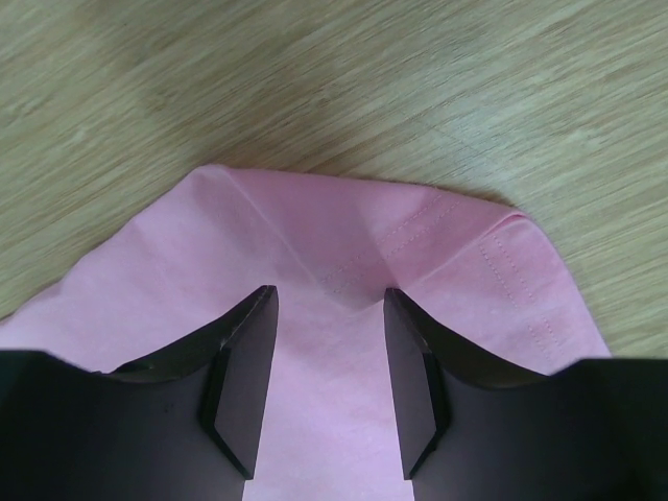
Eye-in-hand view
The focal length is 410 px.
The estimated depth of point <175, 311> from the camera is 6.7 in.
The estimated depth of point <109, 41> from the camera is 5.2 in.
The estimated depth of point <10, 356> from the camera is 1.4 in.
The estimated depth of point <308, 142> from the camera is 5.6 in.
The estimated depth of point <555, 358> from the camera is 6.9 in.
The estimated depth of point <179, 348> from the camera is 3.5 in.
